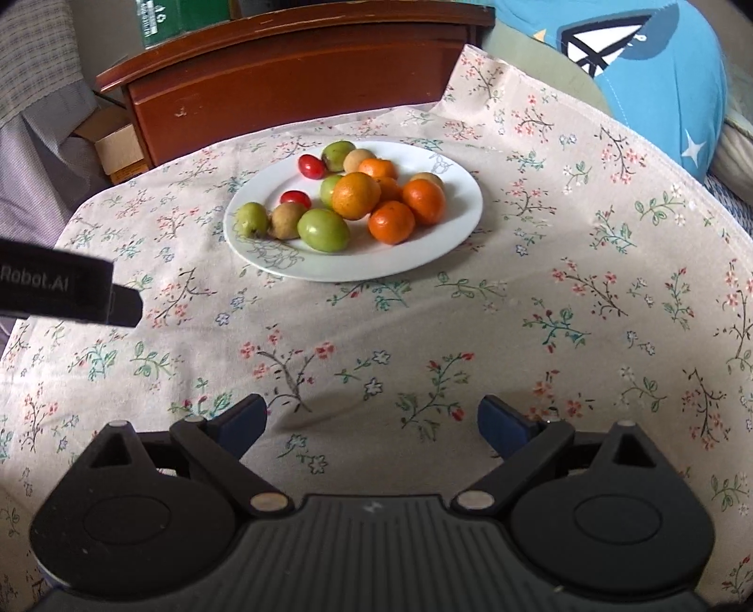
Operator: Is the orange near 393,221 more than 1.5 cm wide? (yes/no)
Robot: Yes.
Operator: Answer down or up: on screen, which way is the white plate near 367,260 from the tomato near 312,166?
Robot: Down.
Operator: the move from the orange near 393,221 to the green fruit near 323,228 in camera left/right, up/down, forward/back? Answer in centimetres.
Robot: Left by 4.5 cm, then down by 0.4 cm, then back by 0.1 cm.
